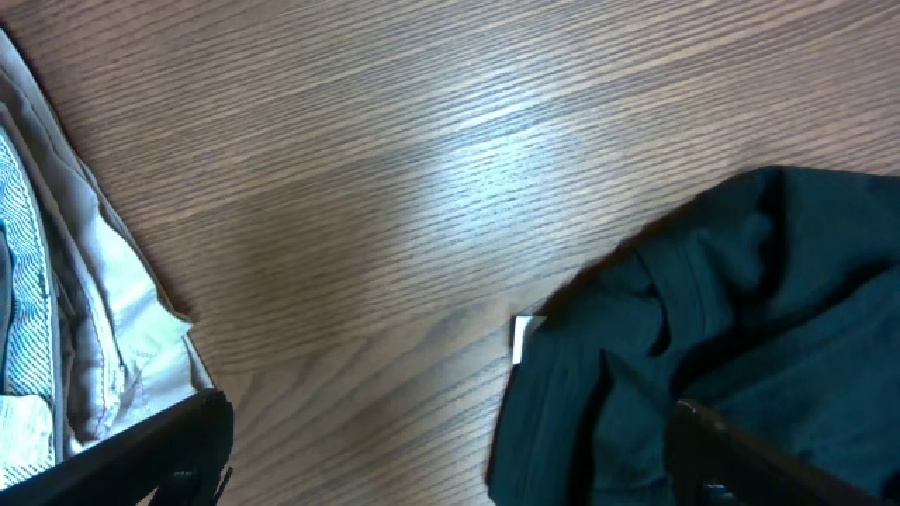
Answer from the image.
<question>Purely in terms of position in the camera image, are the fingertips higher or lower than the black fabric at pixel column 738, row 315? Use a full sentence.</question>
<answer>The fingertips are lower in the camera image.</answer>
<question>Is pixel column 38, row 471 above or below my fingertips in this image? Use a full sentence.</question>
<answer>In the image, pixel column 38, row 471 is below the fingertips.</answer>
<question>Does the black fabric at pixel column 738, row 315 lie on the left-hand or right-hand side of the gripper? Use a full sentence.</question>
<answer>The black fabric at pixel column 738, row 315 lies to the gripper's right.</answer>
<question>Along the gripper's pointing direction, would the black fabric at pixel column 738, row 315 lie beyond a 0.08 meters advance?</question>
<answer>yes</answer>
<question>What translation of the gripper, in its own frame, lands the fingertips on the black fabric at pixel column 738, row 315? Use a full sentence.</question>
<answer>The fingertips will meet the black fabric at pixel column 738, row 315 after a gripper-frame move of 0.148 meters to the right, 0.059 meters down and 0.125 meters forward.</answer>
